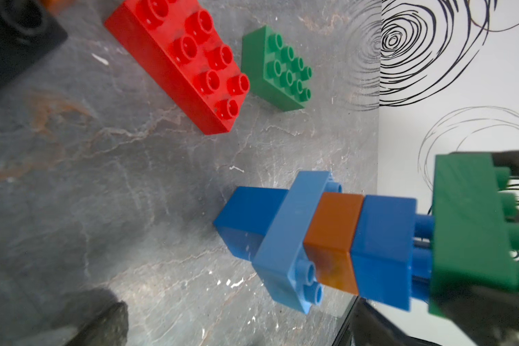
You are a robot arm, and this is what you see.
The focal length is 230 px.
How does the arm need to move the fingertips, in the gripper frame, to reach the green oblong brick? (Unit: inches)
Right: 3 inches, up: 1 inch, forward: 0 inches

